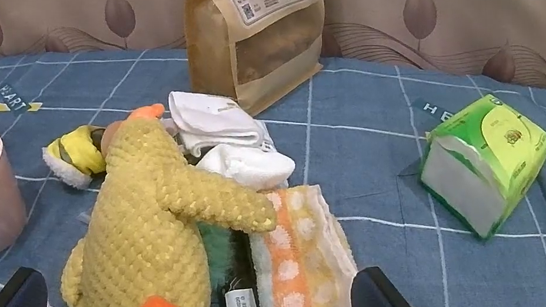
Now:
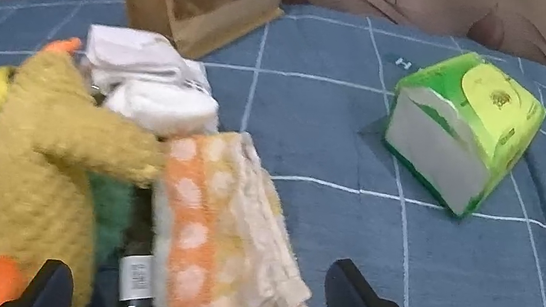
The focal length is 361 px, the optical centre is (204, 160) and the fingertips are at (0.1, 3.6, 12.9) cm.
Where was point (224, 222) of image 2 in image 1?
[312, 257]
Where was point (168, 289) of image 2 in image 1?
out of view
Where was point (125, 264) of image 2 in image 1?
[230, 297]
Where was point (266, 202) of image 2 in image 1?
[338, 240]
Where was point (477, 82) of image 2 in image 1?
[494, 124]
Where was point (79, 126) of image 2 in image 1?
[203, 190]
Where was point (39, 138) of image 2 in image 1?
[165, 200]
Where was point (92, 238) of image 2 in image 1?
[208, 278]
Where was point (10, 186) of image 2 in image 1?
[150, 240]
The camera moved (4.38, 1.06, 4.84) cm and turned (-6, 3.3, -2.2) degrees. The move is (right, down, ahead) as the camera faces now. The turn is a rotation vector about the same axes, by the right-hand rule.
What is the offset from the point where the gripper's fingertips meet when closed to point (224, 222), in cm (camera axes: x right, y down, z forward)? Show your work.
Same point in image 1: (312, 257)
Lens distortion: too large to triangulate
Estimated depth ≈ 17.6 cm
Right of the camera = (x - centre x) · depth / focal length = (224 - 204) · 17.6 / 361 = 1.0 cm
Down from the camera = (y - centre y) · depth / focal length = (222 - 160) · 17.6 / 361 = 3.0 cm
Offset = (right, down, depth) - fingertips = (1.0, 3.0, 17.6) - (0.1, 3.6, 12.9) = (0.9, -0.6, 4.7) cm
Between the fingers? no
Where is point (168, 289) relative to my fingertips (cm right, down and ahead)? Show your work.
Same point in image 1: out of view, so can't triangulate
Estimated depth ≈ 15.8 cm
Right of the camera ≈ -1.6 cm
Down from the camera ≈ 6.0 cm
Offset = (right, down, depth) - fingertips = (-1.6, 6.0, 15.8) - (0.1, 3.6, 12.9) = (-1.7, 2.4, 2.9) cm
Between the fingers? no
